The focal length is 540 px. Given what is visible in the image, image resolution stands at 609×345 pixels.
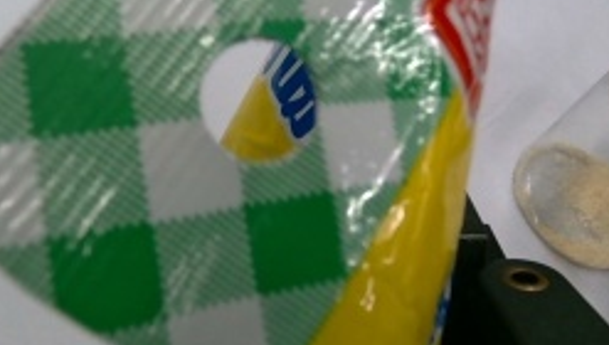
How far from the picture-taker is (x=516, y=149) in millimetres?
291

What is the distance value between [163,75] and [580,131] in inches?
8.97

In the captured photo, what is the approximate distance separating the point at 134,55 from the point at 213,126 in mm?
202

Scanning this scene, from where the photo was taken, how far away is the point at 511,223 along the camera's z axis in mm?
264

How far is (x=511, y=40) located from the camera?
0.339m

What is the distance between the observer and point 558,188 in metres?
0.247

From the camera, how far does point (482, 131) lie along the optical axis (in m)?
0.291

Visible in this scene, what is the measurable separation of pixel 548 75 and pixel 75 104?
1.093ft

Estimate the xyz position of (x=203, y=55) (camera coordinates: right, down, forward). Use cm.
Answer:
(-0.9, -1.1, 5.0)

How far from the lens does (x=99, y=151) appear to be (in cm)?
5.5

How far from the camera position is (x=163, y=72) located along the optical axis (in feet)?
0.165

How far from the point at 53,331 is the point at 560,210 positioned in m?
0.221

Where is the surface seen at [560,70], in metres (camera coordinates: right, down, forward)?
(0.166, -0.066, 0.336)

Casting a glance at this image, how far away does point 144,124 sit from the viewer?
2.18 inches

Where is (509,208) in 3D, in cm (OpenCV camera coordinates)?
(10.6, 1.8, 26.9)

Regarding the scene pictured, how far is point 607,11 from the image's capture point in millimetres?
387
